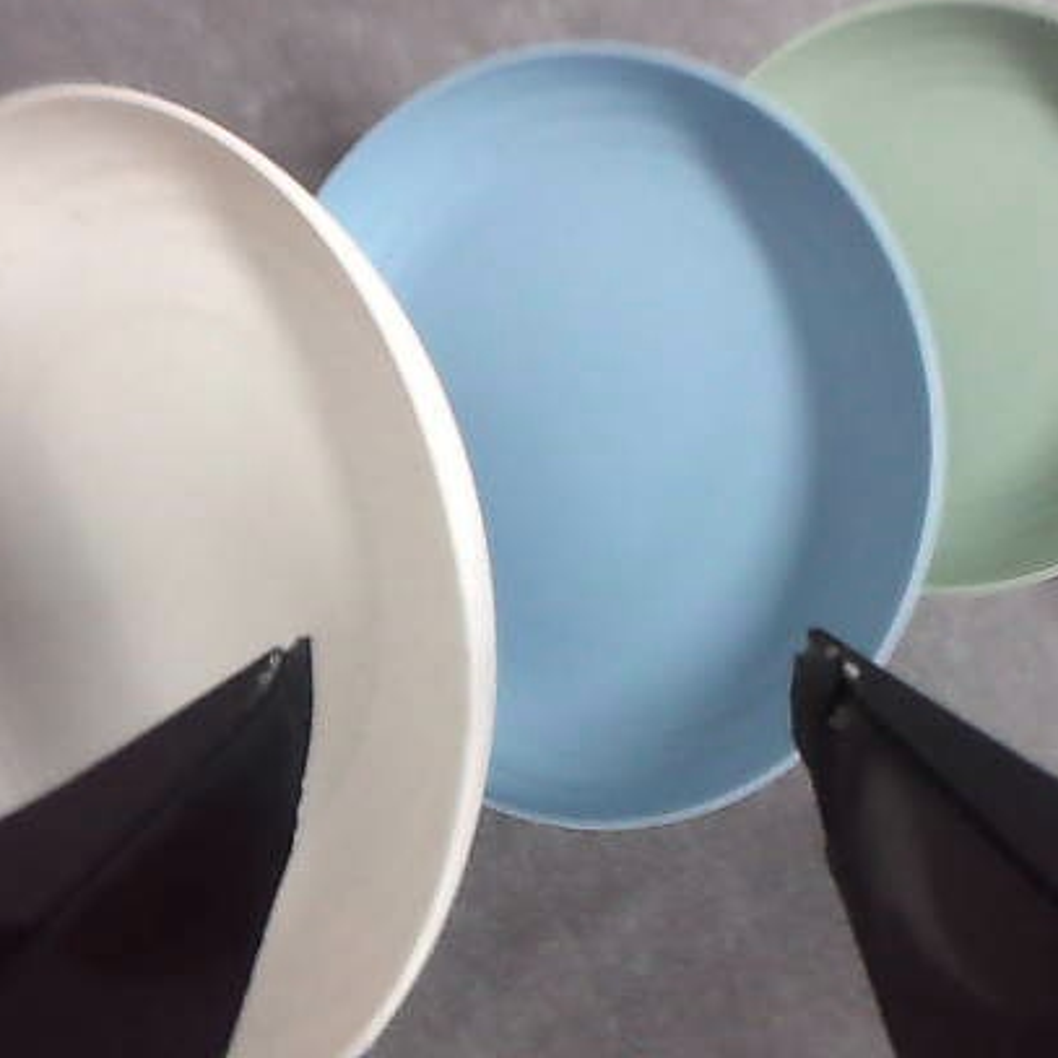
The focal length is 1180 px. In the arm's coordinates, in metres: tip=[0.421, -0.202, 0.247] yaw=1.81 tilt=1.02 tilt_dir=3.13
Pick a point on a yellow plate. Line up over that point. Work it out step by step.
Yellow plate: pixel (100, 464)
Where the gripper would land: (356, 875)
Gap right in the picture ≈ -0.058 m
Gap up in the picture ≈ 0.091 m
Picture right, in the arm's axes = (cos(yaw), sin(yaw)) = (cos(1.81), sin(1.81)) = (-0.237, 0.972)
Picture up, in the arm's axes = (-sin(yaw), cos(yaw)) = (-0.972, -0.237)
Move = gap right × picture right + gap up × picture up = -0.058 × (-0.237, 0.972) + 0.091 × (-0.972, -0.237) = (-0.075, -0.078) m
Goal = tip + move = (0.421, -0.202) + (-0.075, -0.078) = (0.346, -0.280) m
Length of the move = √((-0.075)² + (-0.078)²) = 0.108 m
Already lined up (within 0.02 m)? 0.108 ≥ 0.02, so no
